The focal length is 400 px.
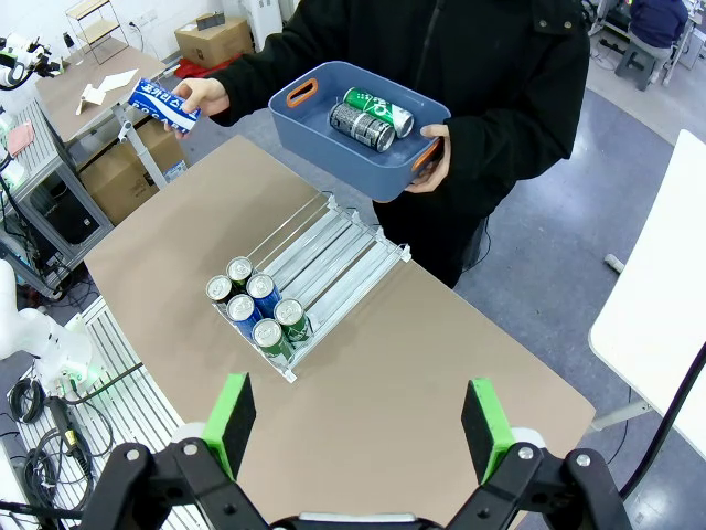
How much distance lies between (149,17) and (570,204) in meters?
3.463

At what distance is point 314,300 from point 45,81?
2354mm

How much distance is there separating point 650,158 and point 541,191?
1121 millimetres

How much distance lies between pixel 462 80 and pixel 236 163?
673mm

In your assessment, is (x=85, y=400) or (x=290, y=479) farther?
(x=85, y=400)

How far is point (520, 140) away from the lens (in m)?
0.642

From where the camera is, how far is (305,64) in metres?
0.763

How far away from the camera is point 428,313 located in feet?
2.666

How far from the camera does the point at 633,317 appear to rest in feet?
2.535

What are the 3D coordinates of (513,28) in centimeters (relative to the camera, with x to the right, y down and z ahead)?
(27.3, -41.9, 53.8)

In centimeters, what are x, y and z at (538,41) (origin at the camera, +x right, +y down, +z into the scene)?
(31.9, -40.0, 53.9)

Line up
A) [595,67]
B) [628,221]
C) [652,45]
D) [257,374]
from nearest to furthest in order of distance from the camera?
[257,374]
[628,221]
[652,45]
[595,67]

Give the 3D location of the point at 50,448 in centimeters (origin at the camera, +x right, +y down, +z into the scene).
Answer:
(-85.0, 48.5, 80.9)

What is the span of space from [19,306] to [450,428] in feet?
8.220

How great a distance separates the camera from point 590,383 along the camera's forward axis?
1.558 meters

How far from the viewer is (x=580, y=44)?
518mm

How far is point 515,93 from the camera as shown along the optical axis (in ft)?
2.075

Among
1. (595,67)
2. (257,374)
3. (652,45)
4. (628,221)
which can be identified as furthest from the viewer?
(595,67)

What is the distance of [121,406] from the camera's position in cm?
87.3

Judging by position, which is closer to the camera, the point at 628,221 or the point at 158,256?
the point at 158,256

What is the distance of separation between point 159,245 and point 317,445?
2.075 feet

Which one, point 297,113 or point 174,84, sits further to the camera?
point 174,84

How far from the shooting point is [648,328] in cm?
75.5
